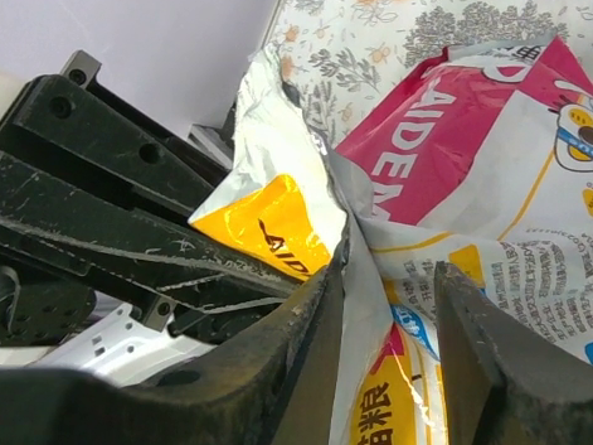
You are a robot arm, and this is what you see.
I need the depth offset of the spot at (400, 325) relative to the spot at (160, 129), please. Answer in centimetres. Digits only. -7.9
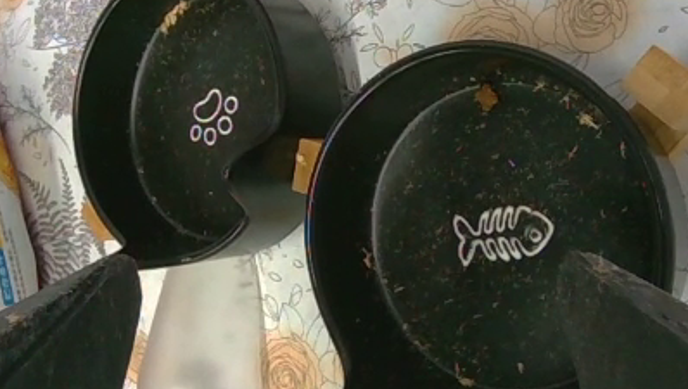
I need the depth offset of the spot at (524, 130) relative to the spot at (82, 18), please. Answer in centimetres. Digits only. -17.9
